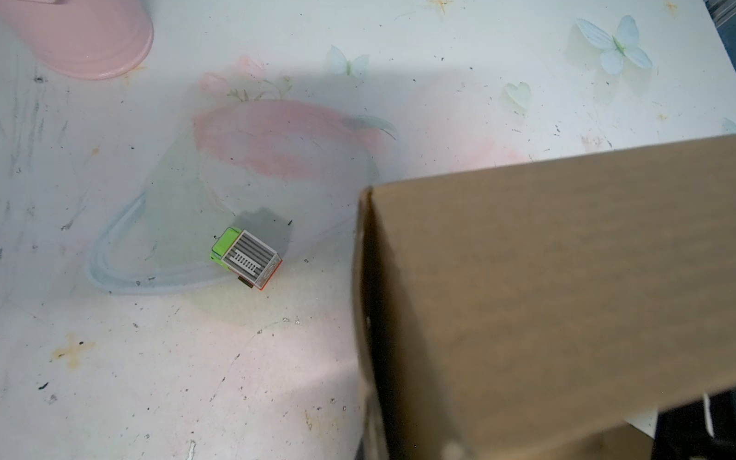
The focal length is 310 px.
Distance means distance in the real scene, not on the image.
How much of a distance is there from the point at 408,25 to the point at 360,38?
6.1 cm

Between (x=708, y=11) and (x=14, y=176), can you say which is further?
(x=708, y=11)

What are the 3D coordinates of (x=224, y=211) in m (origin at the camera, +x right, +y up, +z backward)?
(-0.120, 0.013, -0.270)

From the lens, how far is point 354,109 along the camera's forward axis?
0.32 m

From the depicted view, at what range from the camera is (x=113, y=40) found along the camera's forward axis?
0.27 meters

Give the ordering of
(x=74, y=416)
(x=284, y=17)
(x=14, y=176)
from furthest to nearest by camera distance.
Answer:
(x=284, y=17)
(x=14, y=176)
(x=74, y=416)

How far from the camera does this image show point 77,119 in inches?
10.78

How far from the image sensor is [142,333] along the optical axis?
233 millimetres

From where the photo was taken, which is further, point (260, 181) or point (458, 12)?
point (458, 12)

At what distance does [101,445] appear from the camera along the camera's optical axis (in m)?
0.21

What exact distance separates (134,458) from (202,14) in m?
0.36

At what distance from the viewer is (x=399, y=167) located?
0.31 metres

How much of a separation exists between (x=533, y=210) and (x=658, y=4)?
2.099ft

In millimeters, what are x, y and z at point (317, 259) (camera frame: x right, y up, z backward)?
(-43, -26, -271)

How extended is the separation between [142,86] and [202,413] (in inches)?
10.30

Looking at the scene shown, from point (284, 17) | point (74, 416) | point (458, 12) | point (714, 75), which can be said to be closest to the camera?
point (74, 416)

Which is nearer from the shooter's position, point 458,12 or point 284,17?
point 284,17

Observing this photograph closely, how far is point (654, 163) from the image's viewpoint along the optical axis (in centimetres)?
7.8

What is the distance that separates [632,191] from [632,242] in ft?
0.06

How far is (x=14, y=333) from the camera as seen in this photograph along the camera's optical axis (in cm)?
22.1

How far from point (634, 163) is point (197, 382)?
10.79 inches

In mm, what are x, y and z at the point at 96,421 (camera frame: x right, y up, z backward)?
(-187, -123, -212)

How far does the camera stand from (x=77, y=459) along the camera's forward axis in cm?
20.3
